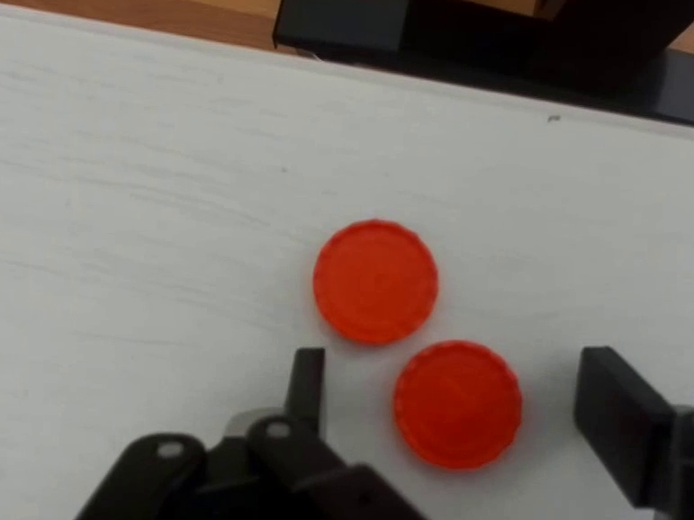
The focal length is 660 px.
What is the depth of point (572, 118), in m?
0.174
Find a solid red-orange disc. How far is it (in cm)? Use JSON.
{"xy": [457, 385], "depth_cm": 16.3}
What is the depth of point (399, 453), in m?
0.165
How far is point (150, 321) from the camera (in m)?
0.167
